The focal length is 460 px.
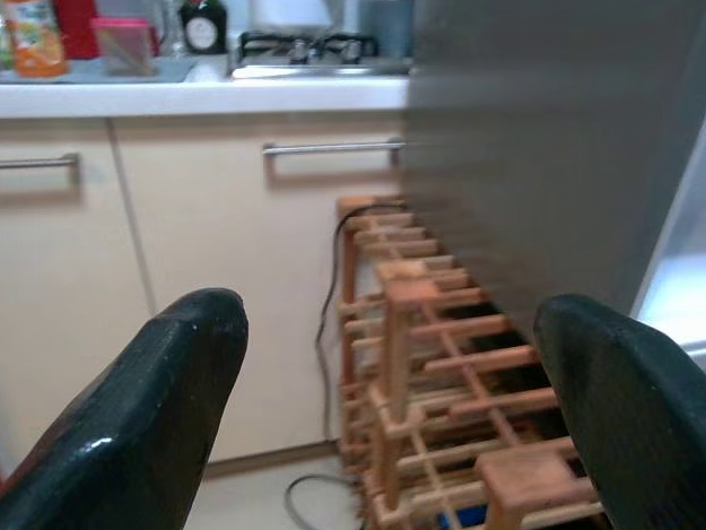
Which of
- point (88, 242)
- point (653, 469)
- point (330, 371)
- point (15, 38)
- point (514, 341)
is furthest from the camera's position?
point (330, 371)

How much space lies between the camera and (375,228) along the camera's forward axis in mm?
604

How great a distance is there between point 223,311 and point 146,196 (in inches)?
23.02

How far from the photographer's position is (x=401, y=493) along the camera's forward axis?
0.60 m

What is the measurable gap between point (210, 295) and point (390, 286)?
380 mm

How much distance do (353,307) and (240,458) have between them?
0.44 m

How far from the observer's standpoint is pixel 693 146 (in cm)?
24.3

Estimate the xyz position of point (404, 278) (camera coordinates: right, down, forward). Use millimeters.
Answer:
(54, 15, 477)

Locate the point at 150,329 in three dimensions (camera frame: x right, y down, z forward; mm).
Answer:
(-33, 11, 74)

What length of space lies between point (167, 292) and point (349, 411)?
38.3cm

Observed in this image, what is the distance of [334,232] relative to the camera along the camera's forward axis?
2.291 feet

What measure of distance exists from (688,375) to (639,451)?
0.044 feet

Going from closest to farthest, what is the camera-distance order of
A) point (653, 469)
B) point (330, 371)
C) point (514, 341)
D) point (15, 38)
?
point (653, 469) → point (514, 341) → point (15, 38) → point (330, 371)

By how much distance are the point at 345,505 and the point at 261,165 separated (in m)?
0.67

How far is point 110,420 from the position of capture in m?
0.06

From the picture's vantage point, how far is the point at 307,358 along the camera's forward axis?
80.9cm

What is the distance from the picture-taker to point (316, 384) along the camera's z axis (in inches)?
33.19

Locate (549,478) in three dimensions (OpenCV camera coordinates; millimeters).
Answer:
(120, 131, 277)

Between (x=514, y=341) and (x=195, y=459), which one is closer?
(x=195, y=459)

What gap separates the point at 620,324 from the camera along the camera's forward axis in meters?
0.08

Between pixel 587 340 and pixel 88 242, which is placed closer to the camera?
pixel 587 340

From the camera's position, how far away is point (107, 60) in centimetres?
55.2

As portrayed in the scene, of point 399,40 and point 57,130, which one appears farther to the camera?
point 399,40
